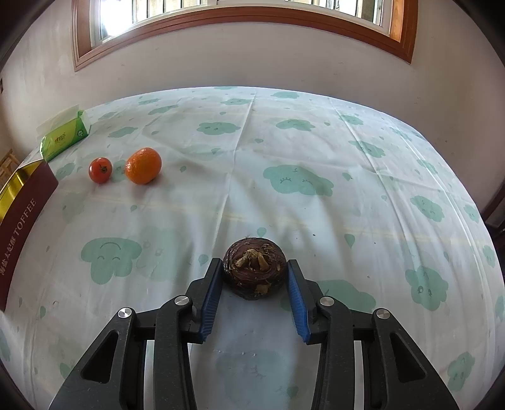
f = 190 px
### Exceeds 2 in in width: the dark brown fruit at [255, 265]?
no

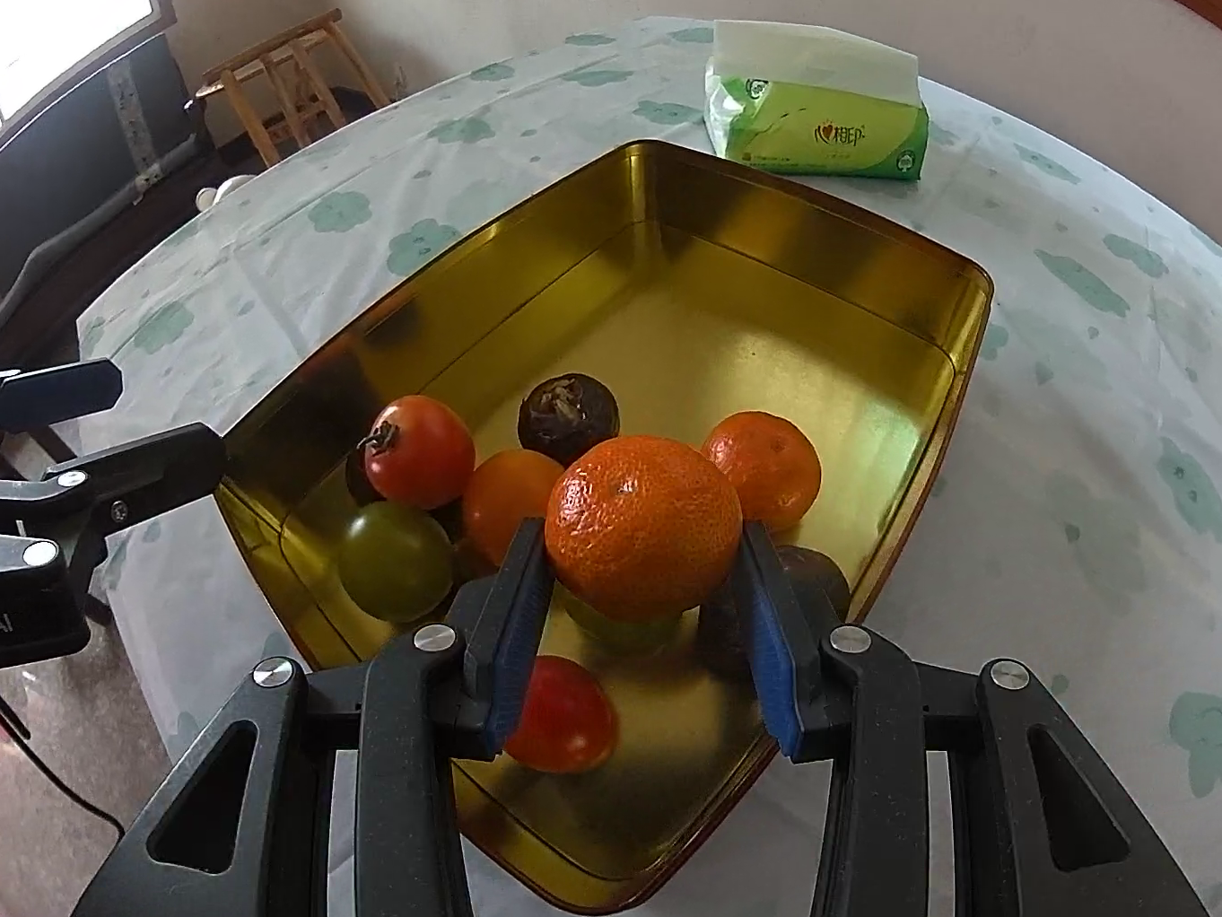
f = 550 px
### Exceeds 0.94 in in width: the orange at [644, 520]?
yes

